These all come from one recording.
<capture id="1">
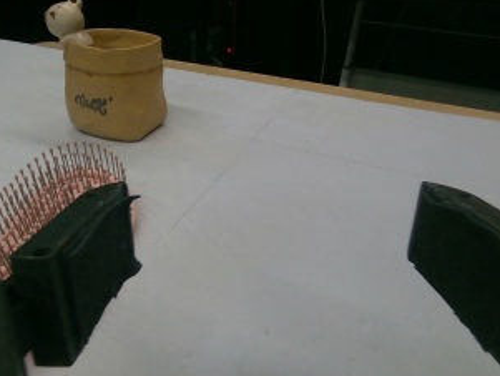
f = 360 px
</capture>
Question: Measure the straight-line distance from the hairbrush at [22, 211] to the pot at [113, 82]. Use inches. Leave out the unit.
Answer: 4.6

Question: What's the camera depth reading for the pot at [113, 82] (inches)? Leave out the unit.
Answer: 10.8

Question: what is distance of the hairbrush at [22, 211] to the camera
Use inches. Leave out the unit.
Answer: 8.3

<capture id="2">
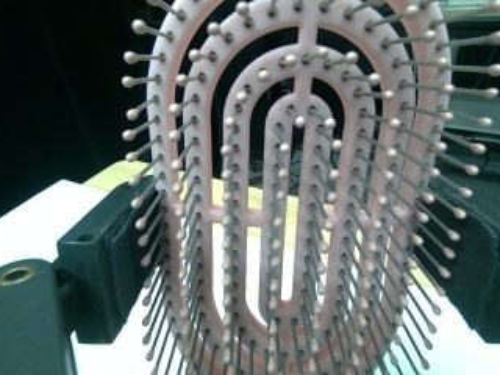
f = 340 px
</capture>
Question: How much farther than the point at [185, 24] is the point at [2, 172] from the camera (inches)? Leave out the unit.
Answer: 37.6

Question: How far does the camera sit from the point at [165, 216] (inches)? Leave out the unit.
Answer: 3.6

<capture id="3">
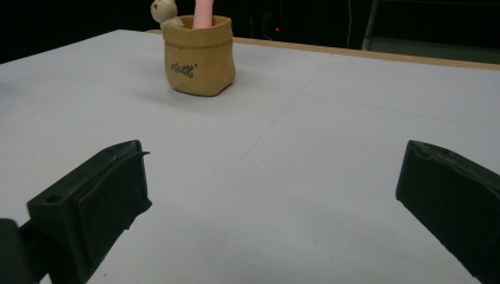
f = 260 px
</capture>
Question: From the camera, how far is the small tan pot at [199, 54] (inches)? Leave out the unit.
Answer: 10.7

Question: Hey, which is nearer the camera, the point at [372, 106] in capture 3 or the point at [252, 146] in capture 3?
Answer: point at [252, 146] in capture 3

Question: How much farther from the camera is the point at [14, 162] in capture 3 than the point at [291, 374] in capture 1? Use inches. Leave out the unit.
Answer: 2.9

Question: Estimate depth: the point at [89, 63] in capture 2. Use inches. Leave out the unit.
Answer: 48.2

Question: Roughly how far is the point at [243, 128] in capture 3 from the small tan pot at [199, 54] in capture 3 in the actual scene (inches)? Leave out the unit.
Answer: 3.8

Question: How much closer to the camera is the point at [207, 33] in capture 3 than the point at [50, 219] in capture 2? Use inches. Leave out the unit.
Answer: 4.8

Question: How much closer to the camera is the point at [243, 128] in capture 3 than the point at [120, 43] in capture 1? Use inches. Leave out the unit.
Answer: 2.7

